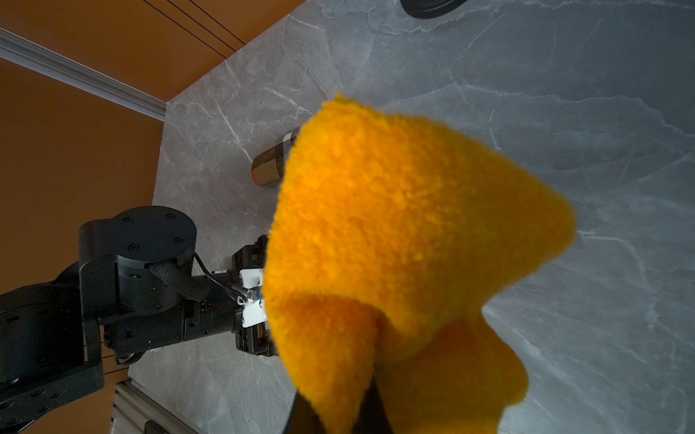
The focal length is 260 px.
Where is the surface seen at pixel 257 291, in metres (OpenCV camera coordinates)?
(-0.093, 0.071, 0.267)

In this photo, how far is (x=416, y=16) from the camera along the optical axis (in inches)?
12.80

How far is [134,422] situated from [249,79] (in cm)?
76.1

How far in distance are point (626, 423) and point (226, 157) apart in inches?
24.23

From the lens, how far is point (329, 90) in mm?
394

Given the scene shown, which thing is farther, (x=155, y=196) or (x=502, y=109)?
(x=155, y=196)

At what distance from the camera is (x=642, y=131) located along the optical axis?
0.206 m

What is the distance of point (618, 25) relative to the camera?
22.0 centimetres

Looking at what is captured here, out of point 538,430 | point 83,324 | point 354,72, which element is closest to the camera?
point 83,324

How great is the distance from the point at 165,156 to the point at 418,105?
721mm

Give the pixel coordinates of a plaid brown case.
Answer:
[269, 167]

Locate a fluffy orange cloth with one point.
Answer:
(398, 244)

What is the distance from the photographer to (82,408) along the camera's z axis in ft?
2.041

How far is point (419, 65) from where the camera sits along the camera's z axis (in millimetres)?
316

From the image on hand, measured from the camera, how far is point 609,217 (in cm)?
21.0

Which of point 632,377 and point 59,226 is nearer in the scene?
point 632,377

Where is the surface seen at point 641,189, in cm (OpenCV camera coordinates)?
(22.3, -2.0, 20.2)

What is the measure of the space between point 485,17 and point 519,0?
0.031 metres

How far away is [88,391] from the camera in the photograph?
0.663ft
